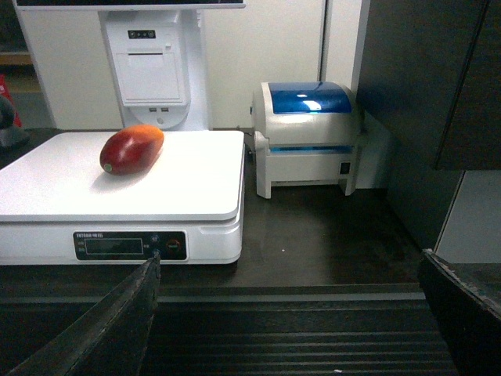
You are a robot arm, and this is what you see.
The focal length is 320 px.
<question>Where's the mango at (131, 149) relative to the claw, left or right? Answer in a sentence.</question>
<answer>From the hand's current position, the mango at (131, 149) is to the left.</answer>
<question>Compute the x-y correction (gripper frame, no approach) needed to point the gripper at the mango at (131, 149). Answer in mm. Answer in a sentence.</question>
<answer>The alignment correction needed for the mango at (131, 149) in the tool frame is 175 millimetres to the left and 84 millimetres down.</answer>
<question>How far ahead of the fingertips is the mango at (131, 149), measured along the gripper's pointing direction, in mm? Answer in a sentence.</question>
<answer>Ignoring sideways offset, the mango at (131, 149) is ahead of the fingertips along the gripper's axis by 302 millimetres.</answer>
